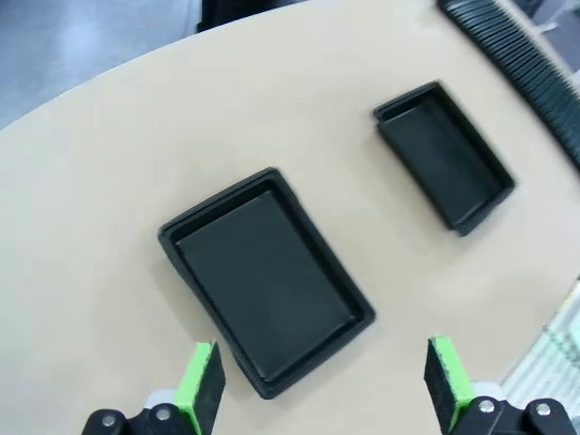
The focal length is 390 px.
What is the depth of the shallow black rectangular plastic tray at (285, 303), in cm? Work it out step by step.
True span ~ 18.9 cm
Edge pixels: (211, 197), (322, 361)
Apparent span = sqrt((322 - 211)**2 + (361 - 197)**2) = 198 px
Depth = focal length * true span / apparent span = 390 * 18.9 / 198 = 37.2 cm
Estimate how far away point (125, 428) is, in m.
0.087
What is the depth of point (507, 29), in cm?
63.3
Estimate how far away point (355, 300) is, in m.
0.381
